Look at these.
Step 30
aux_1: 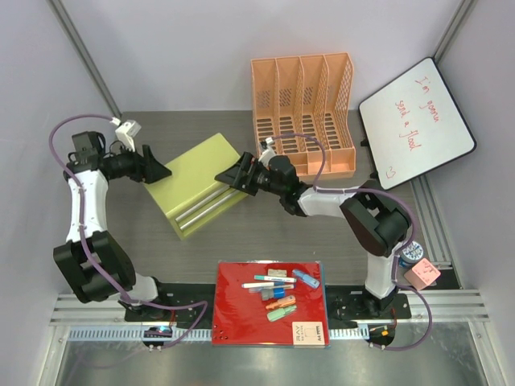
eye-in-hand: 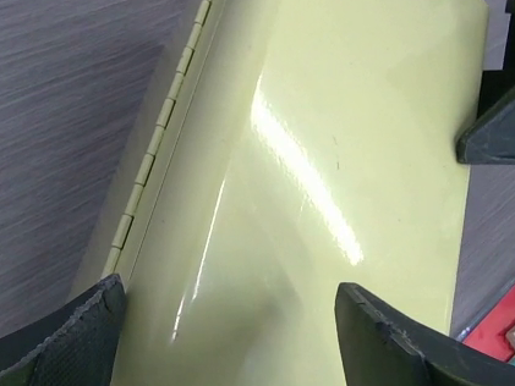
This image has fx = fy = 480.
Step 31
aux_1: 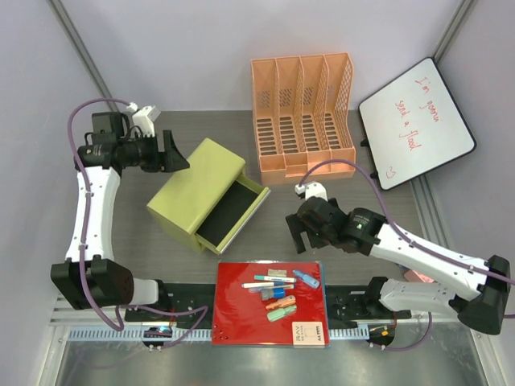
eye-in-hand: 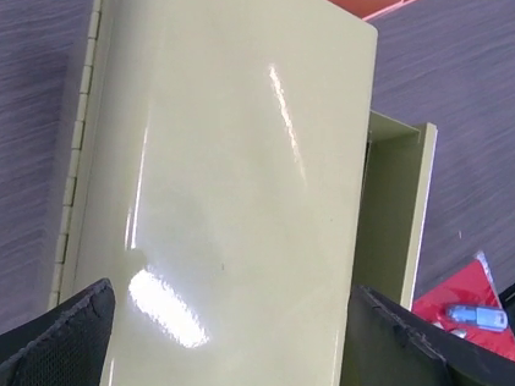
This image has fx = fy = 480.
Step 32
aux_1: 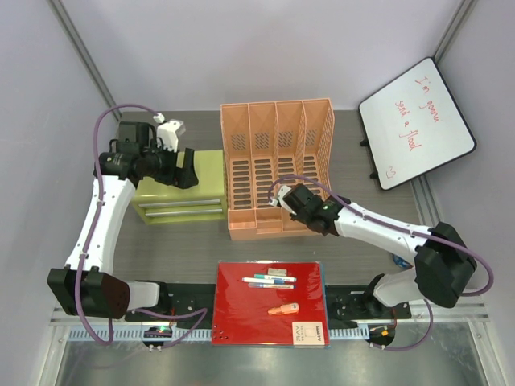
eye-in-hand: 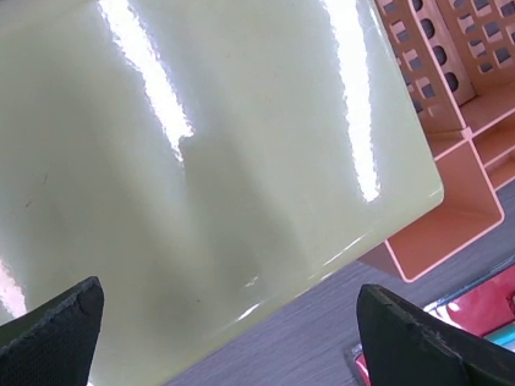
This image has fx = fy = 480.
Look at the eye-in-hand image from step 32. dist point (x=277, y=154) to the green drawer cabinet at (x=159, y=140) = 4.3 cm
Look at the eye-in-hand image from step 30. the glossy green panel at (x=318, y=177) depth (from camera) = 18.3 cm
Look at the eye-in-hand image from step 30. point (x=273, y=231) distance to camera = 16.8 cm
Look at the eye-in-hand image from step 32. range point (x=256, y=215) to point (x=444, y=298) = 29.7 cm
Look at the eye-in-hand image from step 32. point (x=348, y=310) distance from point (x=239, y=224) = 24.7 cm
